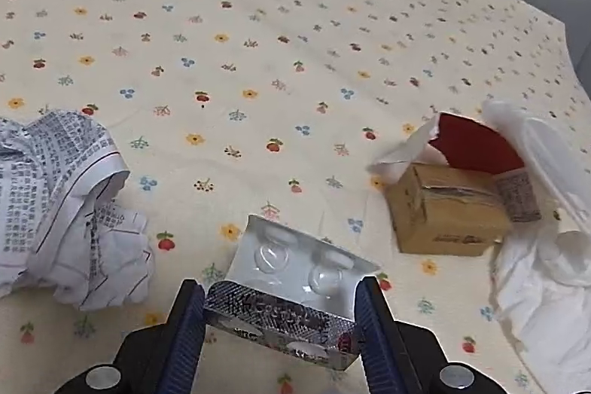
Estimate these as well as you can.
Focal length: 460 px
Suppose the small brown box seen at x=446, y=210 doesn't move. Would the paper seen at x=28, y=213 have to travel farther from the camera or closer to the camera to reach it?
farther
one word, left or right: which side of the paper seen at x=28, y=213 is the small brown box seen at x=446, y=210 on in the picture?
right
Would the gripper, opening to 0.021 meters, be wide enough for the small brown box seen at x=446, y=210? Reply YES or NO.
NO
